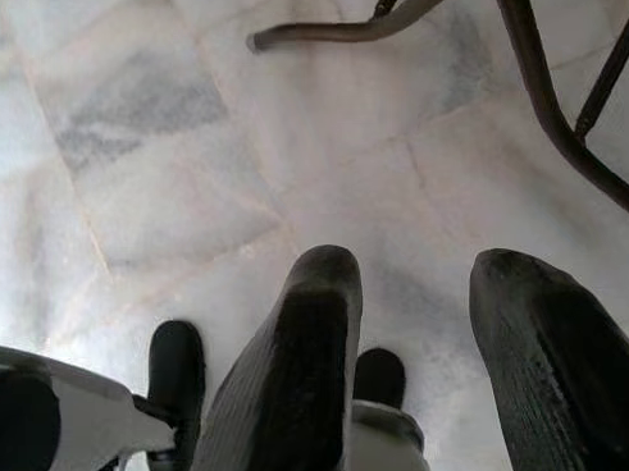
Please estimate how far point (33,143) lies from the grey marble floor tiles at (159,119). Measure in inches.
Approximately 7.9 in.
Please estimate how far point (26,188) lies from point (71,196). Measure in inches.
Approximately 3.0 in.
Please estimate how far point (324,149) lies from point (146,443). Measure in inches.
Approximately 16.4 in.
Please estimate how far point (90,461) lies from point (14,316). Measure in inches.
Approximately 15.9 in.
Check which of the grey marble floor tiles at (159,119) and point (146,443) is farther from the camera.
The grey marble floor tiles at (159,119).
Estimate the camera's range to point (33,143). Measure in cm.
Approximately 79.4 cm.
